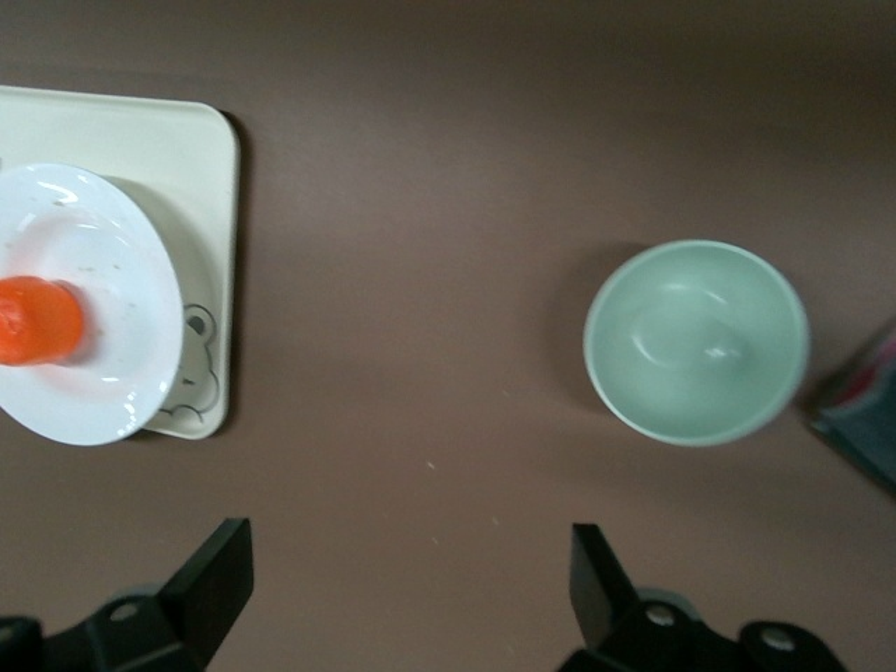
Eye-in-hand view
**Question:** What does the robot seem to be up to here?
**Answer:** It seems to be getting ready to handle the tableware or the orange object, though it isn't holding anything in view yet.

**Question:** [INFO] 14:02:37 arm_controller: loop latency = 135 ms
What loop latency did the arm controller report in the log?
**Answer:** The log reports a loop latency of 135 ms.

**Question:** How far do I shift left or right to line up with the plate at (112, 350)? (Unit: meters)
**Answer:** 0.281 m left

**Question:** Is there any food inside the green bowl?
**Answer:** No, the green bowl looks empty.

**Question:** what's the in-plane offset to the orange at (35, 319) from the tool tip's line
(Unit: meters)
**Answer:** 0.312 m left and 0.044 m up

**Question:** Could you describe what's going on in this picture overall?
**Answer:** A brown surface is seen from above, with a pale green bowl on the right and a white plate resting partly on a cream tray on the left. An orange object sits on the plate, and a dark item with a reddish patch is cut off at the right edge. Two black gripper fingers reach in from the bottom.

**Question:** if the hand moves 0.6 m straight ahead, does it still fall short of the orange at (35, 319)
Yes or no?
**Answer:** no

